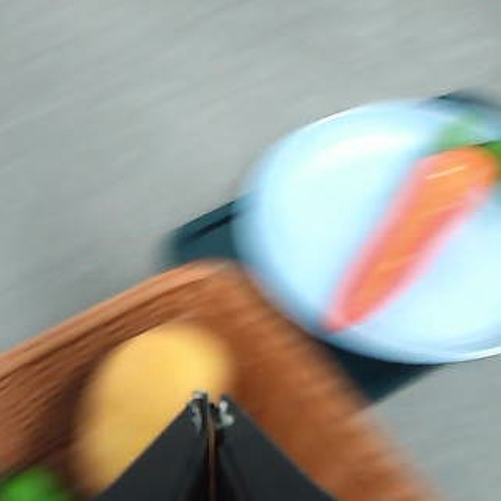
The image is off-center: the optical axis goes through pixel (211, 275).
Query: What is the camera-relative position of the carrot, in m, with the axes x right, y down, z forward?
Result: (0.158, -0.061, 0.475)
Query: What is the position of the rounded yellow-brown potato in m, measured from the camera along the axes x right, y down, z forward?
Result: (-0.032, 0.051, 0.331)
